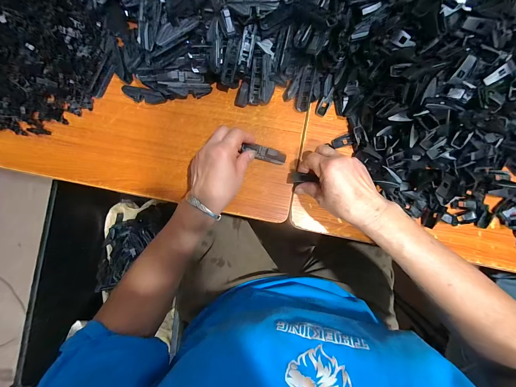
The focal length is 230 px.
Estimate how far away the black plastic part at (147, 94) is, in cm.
38.6
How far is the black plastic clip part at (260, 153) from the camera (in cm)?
36.8
